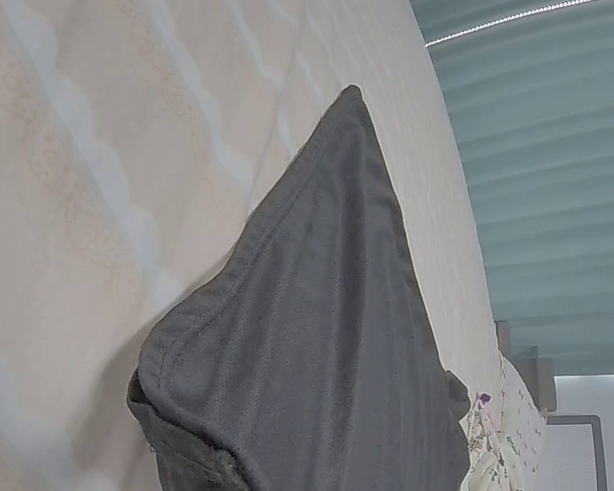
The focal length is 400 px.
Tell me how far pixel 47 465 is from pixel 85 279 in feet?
0.206

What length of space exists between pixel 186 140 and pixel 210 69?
0.178ft

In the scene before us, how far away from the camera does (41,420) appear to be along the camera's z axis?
0.097 meters

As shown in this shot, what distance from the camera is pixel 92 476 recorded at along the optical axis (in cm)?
10.7

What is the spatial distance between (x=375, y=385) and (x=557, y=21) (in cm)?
161.6

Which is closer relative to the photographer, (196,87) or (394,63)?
(196,87)

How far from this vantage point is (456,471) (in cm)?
56.2

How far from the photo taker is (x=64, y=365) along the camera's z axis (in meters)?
0.108

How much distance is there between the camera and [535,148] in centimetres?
153.7

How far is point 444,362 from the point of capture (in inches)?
23.38

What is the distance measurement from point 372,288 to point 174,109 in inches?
8.69

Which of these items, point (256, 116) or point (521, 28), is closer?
point (256, 116)

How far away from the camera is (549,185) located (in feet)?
5.184

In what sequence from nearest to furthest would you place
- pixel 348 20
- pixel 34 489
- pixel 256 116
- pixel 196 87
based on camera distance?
pixel 34 489 < pixel 196 87 < pixel 256 116 < pixel 348 20

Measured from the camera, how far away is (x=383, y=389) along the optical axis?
0.330 metres

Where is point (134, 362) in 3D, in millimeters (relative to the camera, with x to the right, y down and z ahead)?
(-63, 42, 132)

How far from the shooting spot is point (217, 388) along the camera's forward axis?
0.162 meters

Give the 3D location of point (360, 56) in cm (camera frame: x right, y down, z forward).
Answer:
(7.2, -23.9, 49.5)

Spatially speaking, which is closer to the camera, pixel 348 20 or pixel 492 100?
pixel 348 20

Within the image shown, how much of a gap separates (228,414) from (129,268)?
0.257 ft

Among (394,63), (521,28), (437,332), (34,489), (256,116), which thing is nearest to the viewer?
(34,489)

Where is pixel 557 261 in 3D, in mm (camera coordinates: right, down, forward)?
(1142, 40, 1711)

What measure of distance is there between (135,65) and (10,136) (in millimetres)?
72
